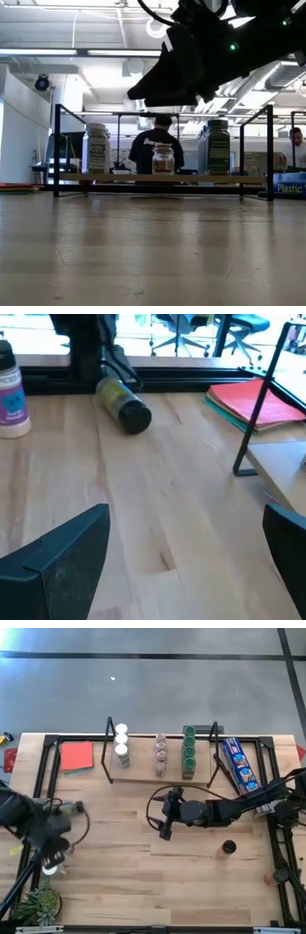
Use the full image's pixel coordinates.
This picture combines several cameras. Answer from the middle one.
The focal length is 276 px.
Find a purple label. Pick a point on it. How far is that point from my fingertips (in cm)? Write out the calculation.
Where the fingertips would meet: pixel (188, 514), depth ≈ 10.9 cm
Purple label: pixel (9, 406), depth ≈ 33.0 cm
Forward = object depth − fingertip depth = 33.0 − 10.9 = 22.1 cm
Right of the fingertips ≈ -19.5 cm
Down from the fingertips ≈ -9.3 cm
Distance = √(forward² + right² + down²) = √(22.1² + (-19.5)² + (-9.3)²) = 30.9 cm
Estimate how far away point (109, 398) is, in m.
0.405
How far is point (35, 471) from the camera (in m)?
0.318
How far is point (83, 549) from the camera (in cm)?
8.0
